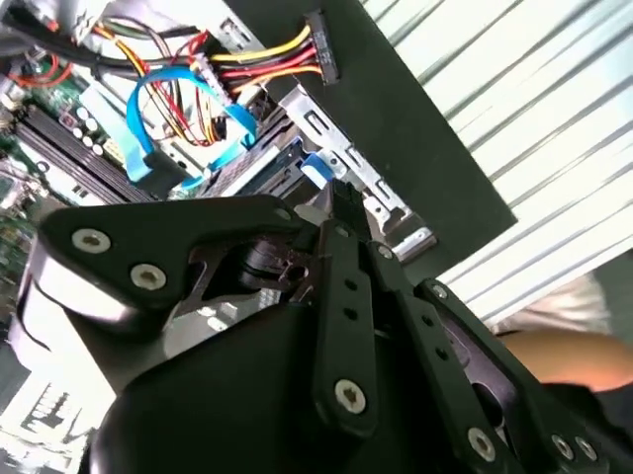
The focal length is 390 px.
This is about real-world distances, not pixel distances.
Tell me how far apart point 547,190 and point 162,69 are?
1.171 ft

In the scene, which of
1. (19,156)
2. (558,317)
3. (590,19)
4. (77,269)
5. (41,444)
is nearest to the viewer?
(77,269)

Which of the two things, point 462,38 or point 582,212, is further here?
point 582,212

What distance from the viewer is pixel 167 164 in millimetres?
144

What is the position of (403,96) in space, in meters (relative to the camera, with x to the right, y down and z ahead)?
(0.036, -0.057, 0.161)

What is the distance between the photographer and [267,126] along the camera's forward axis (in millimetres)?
264

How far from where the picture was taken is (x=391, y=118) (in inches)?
6.52

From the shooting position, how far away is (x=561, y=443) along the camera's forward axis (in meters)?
0.08

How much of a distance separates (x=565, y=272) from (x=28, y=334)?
1.583ft

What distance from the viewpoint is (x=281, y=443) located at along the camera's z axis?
6.0cm

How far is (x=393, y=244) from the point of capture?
204mm

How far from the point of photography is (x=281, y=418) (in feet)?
0.21

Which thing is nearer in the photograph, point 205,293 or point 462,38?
point 205,293

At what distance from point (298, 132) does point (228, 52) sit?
57 mm

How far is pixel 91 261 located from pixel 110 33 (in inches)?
9.56

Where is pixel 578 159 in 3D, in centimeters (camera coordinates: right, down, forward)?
(24.5, -7.1, 36.1)

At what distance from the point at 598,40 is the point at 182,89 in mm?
329

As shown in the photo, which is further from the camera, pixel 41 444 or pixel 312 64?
pixel 41 444

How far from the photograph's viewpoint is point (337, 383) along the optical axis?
0.215ft

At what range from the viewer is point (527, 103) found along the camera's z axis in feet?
1.10

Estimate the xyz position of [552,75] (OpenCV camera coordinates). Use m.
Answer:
(0.197, -0.133, 0.322)

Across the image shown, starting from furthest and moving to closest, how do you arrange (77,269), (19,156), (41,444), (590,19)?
(41,444) > (19,156) > (590,19) > (77,269)

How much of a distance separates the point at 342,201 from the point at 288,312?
6.9 centimetres
